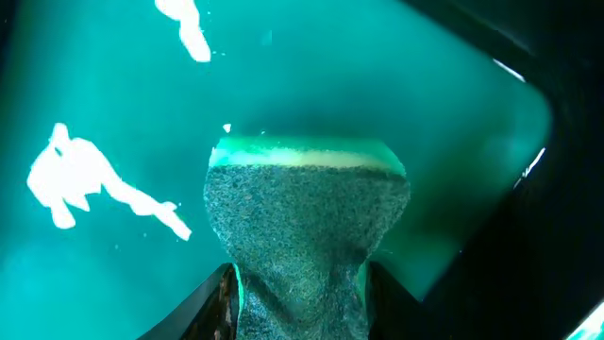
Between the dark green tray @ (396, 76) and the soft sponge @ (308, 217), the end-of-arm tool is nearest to the soft sponge.
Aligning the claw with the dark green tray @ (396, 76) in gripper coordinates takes 3.1 cm right and 5.6 cm up.
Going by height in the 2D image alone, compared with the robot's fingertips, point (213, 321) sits lower.
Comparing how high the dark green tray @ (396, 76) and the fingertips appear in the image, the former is higher.
